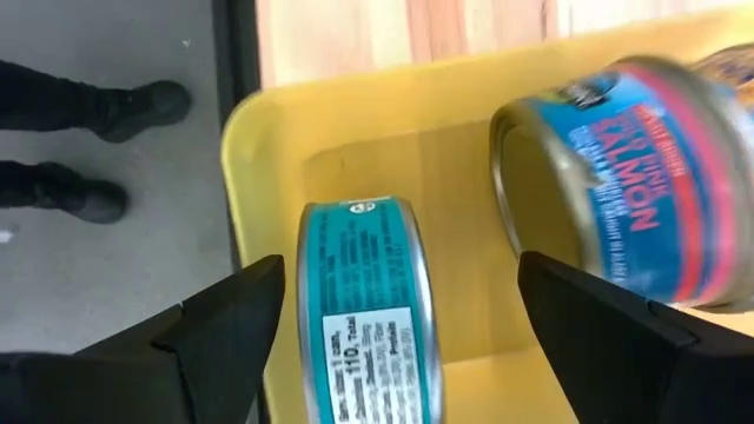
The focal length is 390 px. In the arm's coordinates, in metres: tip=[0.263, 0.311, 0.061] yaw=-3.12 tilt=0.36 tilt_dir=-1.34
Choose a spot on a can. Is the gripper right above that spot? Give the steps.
Can: at (368, 330)
Where the gripper would land: (412, 275)
Error right in the image ≈ -0.011 m
Error up in the image ≈ -0.010 m
Image right, in the arm's axes = (cos(yaw), sin(yaw)) = (cos(-3.12), sin(-3.12)) = (-1.000, -0.022)
Image up, in the arm's axes = (-sin(yaw), cos(yaw)) = (0.022, -1.000)
Move = error right × image right + error up × image up = -0.011 × (-1.000, -0.022) + (-0.010) × (0.022, -1.000) = (0.011, 0.010) m
New position = tip + move = (0.263, 0.311) + (0.011, 0.010) = (0.274, 0.321) m
Distance to move = √(0.011² + 0.010²) = 0.015 m
Lined up (within 0.02 m)? 0.015 < 0.02, so yes
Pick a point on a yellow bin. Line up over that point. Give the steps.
Yellow bin: at (375, 134)
Where the gripper would land: (412, 275)
Error right in the image ≈ -0.016 m
Error up in the image ≈ 0.052 m
Image right, in the arm's axes = (cos(yaw), sin(yaw)) = (cos(-3.12), sin(-3.12)) = (-1.000, -0.022)
Image up, in the arm's axes = (-sin(yaw), cos(yaw)) = (0.022, -1.000)
Move = error right × image right + error up × image up = -0.016 × (-1.000, -0.022) + 0.052 × (0.022, -1.000) = (0.017, -0.052) m
New position = tip + move = (0.263, 0.311) + (0.017, -0.052) = (0.280, 0.259) m
Distance to move = √(0.017² + (-0.052)²) = 0.055 m
Lined up before the move (within 0.02 m)? 0.055 ≥ 0.02, so no
